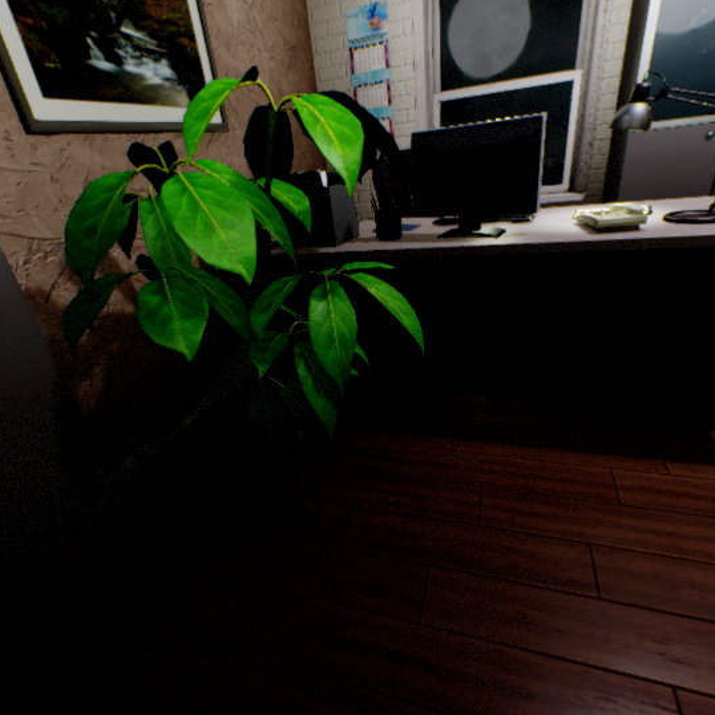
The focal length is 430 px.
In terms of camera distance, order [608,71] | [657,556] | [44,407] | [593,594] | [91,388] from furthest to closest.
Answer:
[608,71] → [91,388] → [657,556] → [593,594] → [44,407]

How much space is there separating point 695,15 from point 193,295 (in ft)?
10.8

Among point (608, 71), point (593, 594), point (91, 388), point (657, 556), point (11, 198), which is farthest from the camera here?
point (608, 71)

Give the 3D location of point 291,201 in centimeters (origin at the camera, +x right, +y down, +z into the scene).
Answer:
(-23, -53, 148)

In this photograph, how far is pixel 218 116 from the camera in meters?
2.55

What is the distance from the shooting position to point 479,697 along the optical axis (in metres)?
1.05

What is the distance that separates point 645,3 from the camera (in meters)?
2.71

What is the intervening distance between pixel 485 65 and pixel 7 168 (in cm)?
350

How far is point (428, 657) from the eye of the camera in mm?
1148

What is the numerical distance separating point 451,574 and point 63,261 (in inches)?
73.0

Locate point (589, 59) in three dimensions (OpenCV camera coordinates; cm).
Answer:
(169, -217, 328)

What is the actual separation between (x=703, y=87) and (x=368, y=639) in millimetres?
3538

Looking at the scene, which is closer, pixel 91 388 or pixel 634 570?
pixel 634 570

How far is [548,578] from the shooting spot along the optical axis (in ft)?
4.36

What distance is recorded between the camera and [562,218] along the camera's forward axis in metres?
2.01

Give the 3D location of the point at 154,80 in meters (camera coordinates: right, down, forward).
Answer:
(-0.98, -1.32, 2.08)

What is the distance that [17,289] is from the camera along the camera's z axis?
3.29ft

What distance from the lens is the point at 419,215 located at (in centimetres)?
199

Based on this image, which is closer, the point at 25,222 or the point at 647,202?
the point at 25,222

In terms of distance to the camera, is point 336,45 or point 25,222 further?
point 336,45

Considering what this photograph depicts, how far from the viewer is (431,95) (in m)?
3.69

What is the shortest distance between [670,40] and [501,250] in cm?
217

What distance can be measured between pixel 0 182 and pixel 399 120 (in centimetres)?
313
